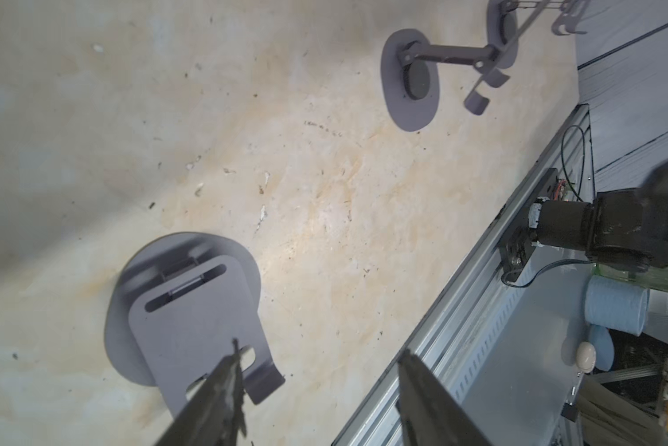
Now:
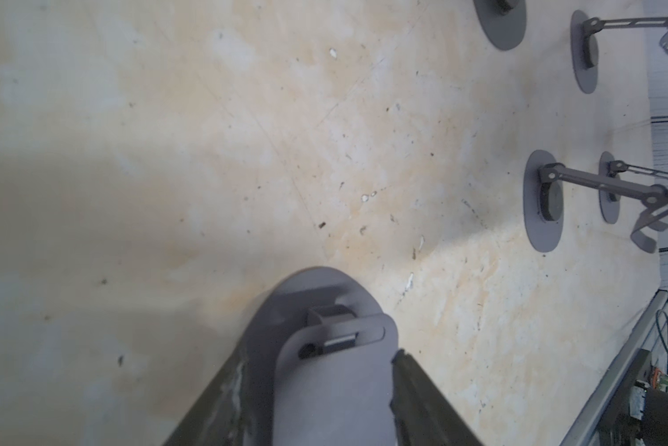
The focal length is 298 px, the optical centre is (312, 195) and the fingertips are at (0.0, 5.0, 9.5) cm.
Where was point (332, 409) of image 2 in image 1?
[193, 330]
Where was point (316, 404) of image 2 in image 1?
[177, 331]
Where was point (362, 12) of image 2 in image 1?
out of view
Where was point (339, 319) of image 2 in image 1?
[182, 271]
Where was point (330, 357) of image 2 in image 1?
[180, 300]
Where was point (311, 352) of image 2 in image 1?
[161, 302]
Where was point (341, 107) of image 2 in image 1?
[129, 97]
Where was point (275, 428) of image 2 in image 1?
[147, 360]
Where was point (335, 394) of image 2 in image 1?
[195, 318]
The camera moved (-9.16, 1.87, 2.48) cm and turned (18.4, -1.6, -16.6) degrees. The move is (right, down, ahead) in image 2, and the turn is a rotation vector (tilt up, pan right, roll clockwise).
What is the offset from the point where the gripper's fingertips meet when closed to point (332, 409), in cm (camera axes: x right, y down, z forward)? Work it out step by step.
Same point in image 1: (193, 330)
Lens distortion: small
Without the rotation = (193, 330) rotated by (-18.4, 1.6, 16.6) degrees = (123, 414)
Disparity in x = 123 - 332 = -209 px
Pixels from centre = 123 - 312 = -189 px
Depth = (focal length · move right - pixels from centre · move ahead) / disparity = (298 · (-9.16) - (-189) · 2.48) / (-209) = (-2729.68 - (-468.72)) / (-209) = -2260.96 / (-209) = 10.8 cm
Right of the camera ≈ 0.7 cm
Down from the camera ≈ 7.2 cm
From the fingertips = (right, down, depth) - fingertips = (0.7, 7.2, 10.8) - (0.0, 5.0, 9.5) = (0.7, 2.2, 1.3) cm
Would closing now pinch that exact spot? no
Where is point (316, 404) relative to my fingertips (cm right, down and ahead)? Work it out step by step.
Same point in image 1: (177, 331)
Lens distortion: small
Without the rotation = (177, 331) rotated by (-18.4, 1.6, 16.6) degrees = (106, 409)
Disparity in x = 106 - 316 = -210 px
Pixels from centre = 106 - 312 = -206 px
Depth = (focal length · move right - pixels from centre · move ahead) / disparity = (298 · (-9.16) - (-206) · 2.48) / (-210) = (-2729.68 - (-510.88)) / (-210) = -2218.8 / (-210) = 10.6 cm
Right of the camera ≈ 0.1 cm
Down from the camera ≈ 6.9 cm
From the fingertips = (right, down, depth) - fingertips = (0.1, 6.9, 10.6) - (0.0, 5.0, 9.5) = (0.1, 1.9, 1.1) cm
Would closing now pinch that exact spot? no
